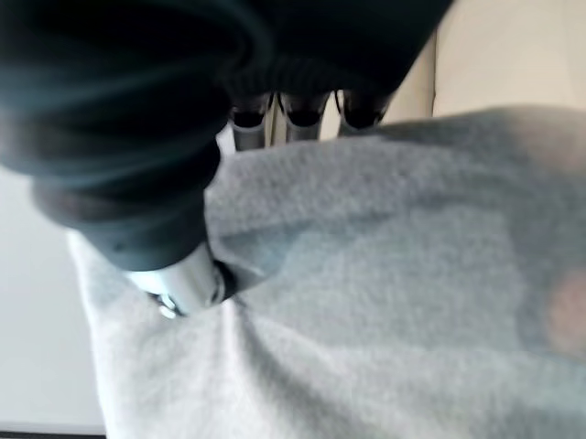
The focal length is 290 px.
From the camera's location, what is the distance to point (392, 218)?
0.097 m

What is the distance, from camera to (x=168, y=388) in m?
0.111

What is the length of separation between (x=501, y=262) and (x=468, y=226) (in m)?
0.015

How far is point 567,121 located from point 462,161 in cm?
3.4

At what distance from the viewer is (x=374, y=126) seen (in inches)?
3.96

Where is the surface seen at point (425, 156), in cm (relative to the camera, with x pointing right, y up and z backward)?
(4.8, 2.5, -9.5)

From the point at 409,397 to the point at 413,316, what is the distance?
25 mm

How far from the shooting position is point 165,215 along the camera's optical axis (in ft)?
0.202

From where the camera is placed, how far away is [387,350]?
9.6 centimetres

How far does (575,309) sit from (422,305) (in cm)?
4.2

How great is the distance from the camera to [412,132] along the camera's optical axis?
0.317ft

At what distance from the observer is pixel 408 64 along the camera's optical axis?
70 millimetres

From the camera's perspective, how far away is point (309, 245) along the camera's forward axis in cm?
10.2

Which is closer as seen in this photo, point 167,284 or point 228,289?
point 167,284

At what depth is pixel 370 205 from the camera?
3.86 inches

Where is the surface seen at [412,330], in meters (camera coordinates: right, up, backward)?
(0.043, -0.032, -0.094)

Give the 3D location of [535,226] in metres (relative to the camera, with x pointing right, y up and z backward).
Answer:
(0.080, 0.002, -0.090)

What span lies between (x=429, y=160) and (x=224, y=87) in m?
0.071
